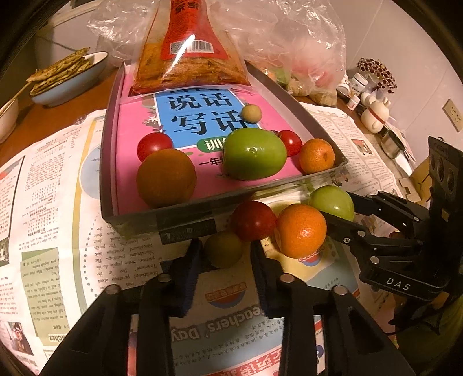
Prompt: With the gripper opened to 50 millimeters, will the pale round fruit @ (251,113) fit between the fingers?
Response: yep

Prompt: Camera-to-small mandarin @ (316,155) range (millimetres)? Reply in plain English.
Response: Looking through the camera, the small mandarin @ (316,155) is about 148 millimeters away.

Prompt: Which sits closer to the camera, the grey tray @ (185,211) or the pink book @ (136,121), in this frame? Reply in plain English.
Response: Comparing how far the grey tray @ (185,211) and the pink book @ (136,121) are from the camera, the nearer is the grey tray.

Prompt: Which would the camera see as farther away: the red-labelled snack bag @ (188,49) or the small olive-green fruit @ (223,249)? Reply in plain English.
Response: Comparing the small olive-green fruit @ (223,249) and the red-labelled snack bag @ (188,49), the more distant object is the red-labelled snack bag.

